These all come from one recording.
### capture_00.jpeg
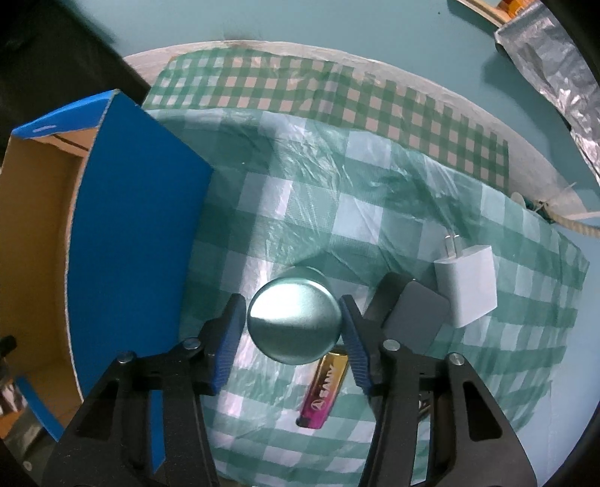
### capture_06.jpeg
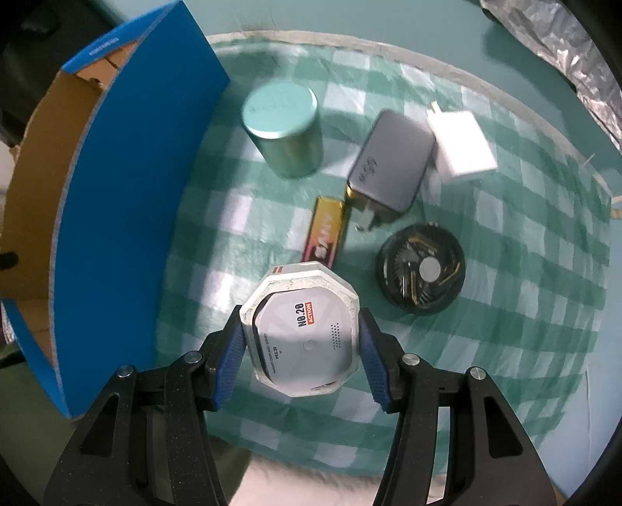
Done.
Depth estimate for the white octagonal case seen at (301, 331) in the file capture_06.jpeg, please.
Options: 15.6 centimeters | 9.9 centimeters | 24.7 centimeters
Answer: 9.9 centimeters
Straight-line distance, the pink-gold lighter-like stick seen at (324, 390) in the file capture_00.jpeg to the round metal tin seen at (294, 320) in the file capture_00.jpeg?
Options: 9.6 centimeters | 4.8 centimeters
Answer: 9.6 centimeters
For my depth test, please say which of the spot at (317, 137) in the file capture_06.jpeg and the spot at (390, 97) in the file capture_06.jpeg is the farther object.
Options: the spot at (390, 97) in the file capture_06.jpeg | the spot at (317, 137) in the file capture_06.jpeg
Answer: the spot at (390, 97) in the file capture_06.jpeg
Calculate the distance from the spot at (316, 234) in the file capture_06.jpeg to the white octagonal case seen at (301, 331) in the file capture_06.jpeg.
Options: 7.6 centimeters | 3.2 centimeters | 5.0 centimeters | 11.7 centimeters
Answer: 7.6 centimeters
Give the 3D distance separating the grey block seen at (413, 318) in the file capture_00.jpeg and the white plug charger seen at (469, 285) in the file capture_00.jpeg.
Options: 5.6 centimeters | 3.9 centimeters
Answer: 5.6 centimeters
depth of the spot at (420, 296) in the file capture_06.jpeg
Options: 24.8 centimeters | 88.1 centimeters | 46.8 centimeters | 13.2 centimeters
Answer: 13.2 centimeters
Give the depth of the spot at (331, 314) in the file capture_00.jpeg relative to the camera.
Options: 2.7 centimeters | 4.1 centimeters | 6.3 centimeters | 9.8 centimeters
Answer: 9.8 centimeters
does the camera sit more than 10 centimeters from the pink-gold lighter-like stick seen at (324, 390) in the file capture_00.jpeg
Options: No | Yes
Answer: Yes
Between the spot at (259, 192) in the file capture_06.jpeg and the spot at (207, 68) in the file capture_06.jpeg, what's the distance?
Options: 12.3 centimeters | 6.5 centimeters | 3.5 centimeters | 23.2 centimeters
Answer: 12.3 centimeters
